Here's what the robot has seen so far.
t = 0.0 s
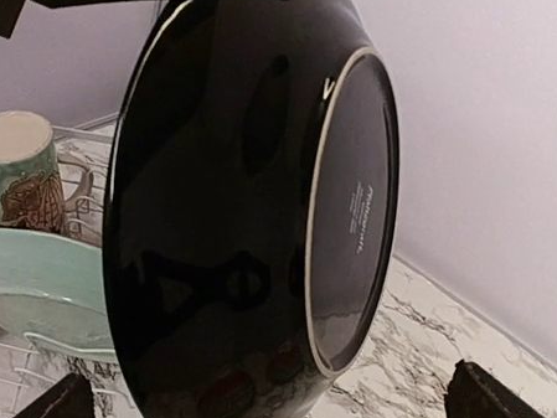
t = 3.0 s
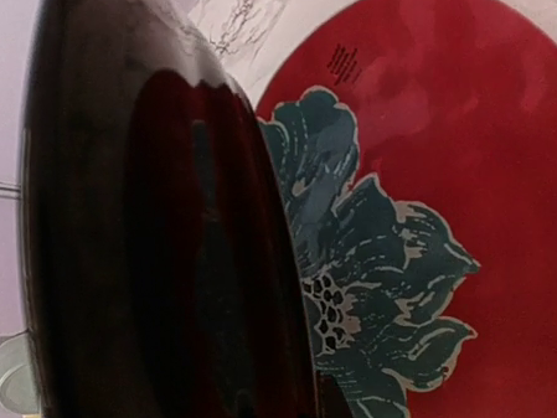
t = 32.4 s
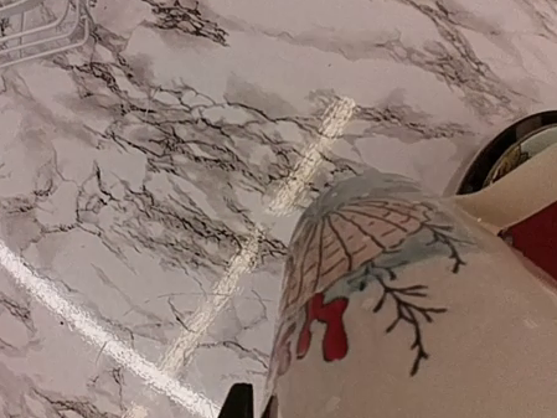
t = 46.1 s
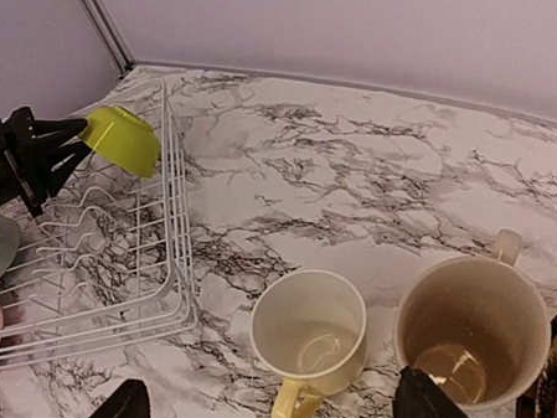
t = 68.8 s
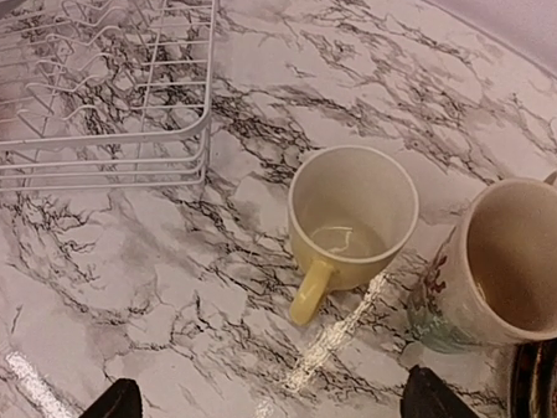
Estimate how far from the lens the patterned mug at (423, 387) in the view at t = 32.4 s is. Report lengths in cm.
6
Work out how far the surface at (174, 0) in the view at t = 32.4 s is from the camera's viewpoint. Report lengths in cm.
30
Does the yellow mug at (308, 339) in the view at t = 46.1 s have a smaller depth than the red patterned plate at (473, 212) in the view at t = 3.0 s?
no
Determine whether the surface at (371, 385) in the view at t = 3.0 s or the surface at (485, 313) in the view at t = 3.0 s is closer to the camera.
surface at (485, 313) in the view at t = 3.0 s
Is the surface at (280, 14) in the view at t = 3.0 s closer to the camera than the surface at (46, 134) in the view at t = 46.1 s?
yes
